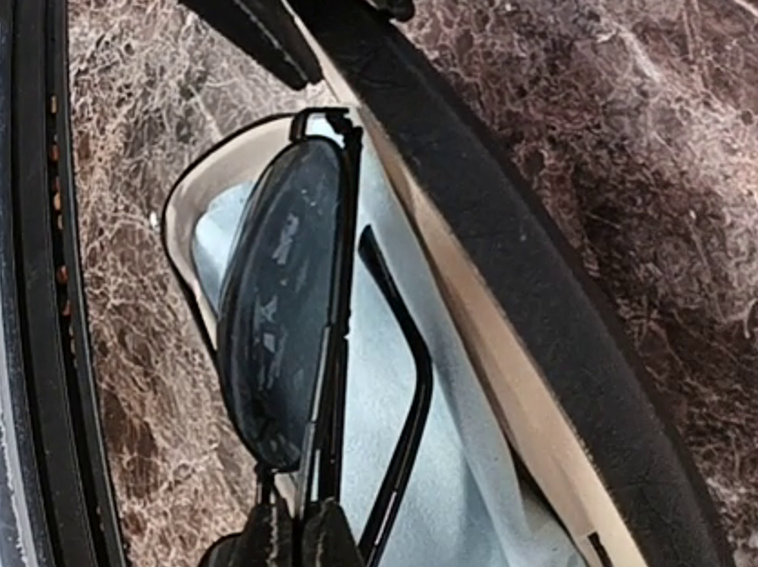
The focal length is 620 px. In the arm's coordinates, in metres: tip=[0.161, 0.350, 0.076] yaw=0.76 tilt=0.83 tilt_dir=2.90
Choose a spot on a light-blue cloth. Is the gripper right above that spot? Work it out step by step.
Light-blue cloth: at (478, 566)
Spot straight below the gripper: (411, 473)
Gap right in the picture ≈ 0.016 m
Gap up in the picture ≈ -0.026 m
Picture right, in the arm's axes = (cos(yaw), sin(yaw)) = (cos(0.76), sin(0.76)) = (0.725, 0.689)
Picture up, in the arm's axes = (-sin(yaw), cos(yaw)) = (-0.689, 0.725)
Move = gap right × picture right + gap up × picture up = 0.016 × (0.725, 0.689) + (-0.026) × (-0.689, 0.725) = (0.030, -0.008) m
Goal = tip + move = (0.161, 0.350) + (0.030, -0.008) = (0.191, 0.342) m
Length of the move = √(0.030² + (-0.008)²) = 0.031 m
Lined up (within 0.02 m)? 0.031 ≥ 0.02, so no
